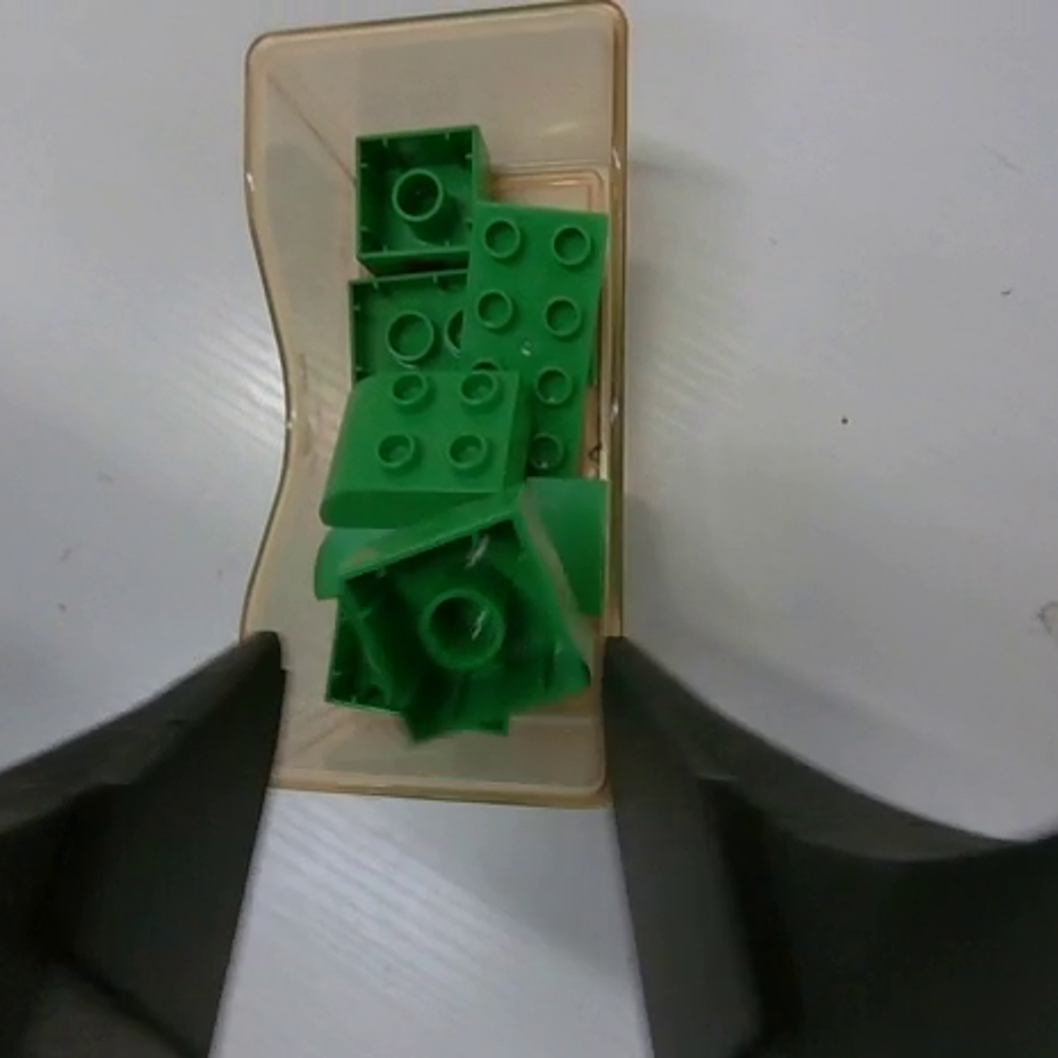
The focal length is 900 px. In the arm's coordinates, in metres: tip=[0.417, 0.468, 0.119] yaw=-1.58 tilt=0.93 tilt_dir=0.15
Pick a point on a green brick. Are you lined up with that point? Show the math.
Green brick: at (457, 616)
Going straight down, the gripper lands at: (451, 651)
Error right in the picture ≈ 0.001 m
Error up in the picture ≈ 0.006 m
Picture right, in the arm's axes = (cos(yaw), sin(yaw)) = (cos(-1.58), sin(-1.58)) = (-0.009, -1.000)
Picture up, in the arm's axes = (-sin(yaw), cos(yaw)) = (1.000, -0.009)
Move = error right × picture right + error up × picture up = 0.001 × (-0.009, -1.000) + 0.006 × (1.000, -0.009) = (0.006, -0.001) m
Target = tip + move = (0.417, 0.468) + (0.006, -0.001) = (0.423, 0.467) m
Distance to move = √(0.006² + (-0.001)²) = 0.006 m
Lined up (within 0.02 m)? 0.006 < 0.02, so yes
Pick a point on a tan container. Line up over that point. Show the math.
Tan container: at (432, 771)
Going straight down, the gripper lands at: (451, 651)
Error right in the picture ≈ -0.013 m
Error up in the picture ≈ -0.028 m
Picture right, in the arm's axes = (cos(yaw), sin(yaw)) = (cos(-1.58), sin(-1.58)) = (-0.009, -1.000)
Picture up, in the arm's axes = (-sin(yaw), cos(yaw)) = (1.000, -0.009)
Move = error right × picture right + error up × picture up = -0.013 × (-0.009, -1.000) + (-0.028) × (1.000, -0.009) = (-0.028, 0.013) m
Target = tip + move = (0.417, 0.468) + (-0.028, 0.013) = (0.389, 0.481) m
Distance to move = √((-0.028)² + 0.013²) = 0.031 m
Lined up before moving (within 0.02 m)? 0.031 ≥ 0.02, so no
